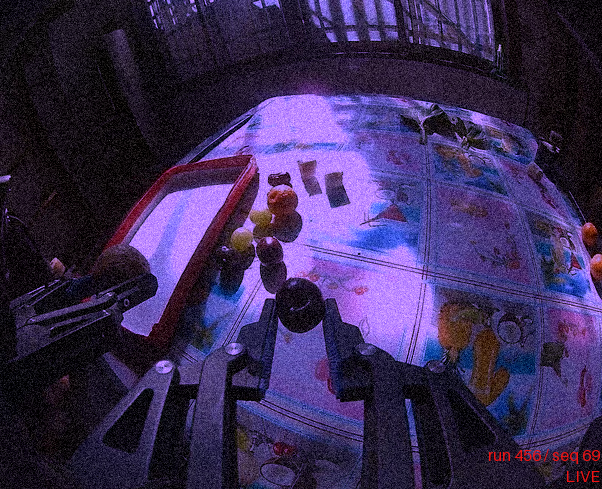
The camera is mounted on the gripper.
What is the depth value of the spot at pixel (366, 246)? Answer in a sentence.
Its depth is about 223 millimeters.
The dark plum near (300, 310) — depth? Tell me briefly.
Looks like 112 millimeters.
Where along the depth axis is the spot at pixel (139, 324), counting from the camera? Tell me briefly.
Approximately 206 millimeters.
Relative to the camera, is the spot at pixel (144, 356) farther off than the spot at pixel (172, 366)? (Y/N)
Y.
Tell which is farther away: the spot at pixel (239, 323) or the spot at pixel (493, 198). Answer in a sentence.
The spot at pixel (493, 198), it's more distant.
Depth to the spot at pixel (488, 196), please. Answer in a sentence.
It's 232 millimeters away.
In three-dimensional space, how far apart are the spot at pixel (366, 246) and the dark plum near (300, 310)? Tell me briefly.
Best guess: 133 millimeters.
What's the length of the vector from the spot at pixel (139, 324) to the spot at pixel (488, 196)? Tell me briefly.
Somewhere around 466 millimeters.
